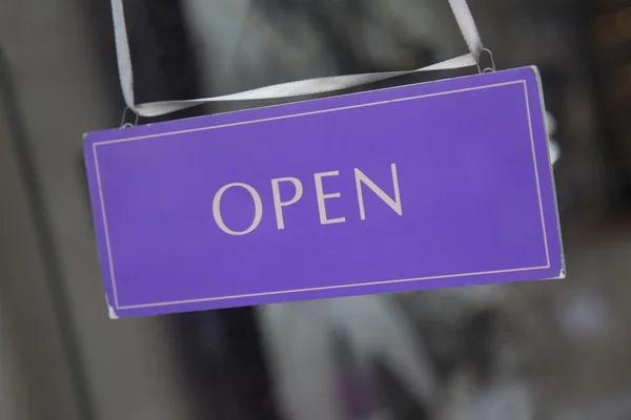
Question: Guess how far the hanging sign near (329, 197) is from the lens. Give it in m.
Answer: Approximately 0.422 meters

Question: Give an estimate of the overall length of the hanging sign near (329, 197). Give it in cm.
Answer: Approximately 22.5 centimeters

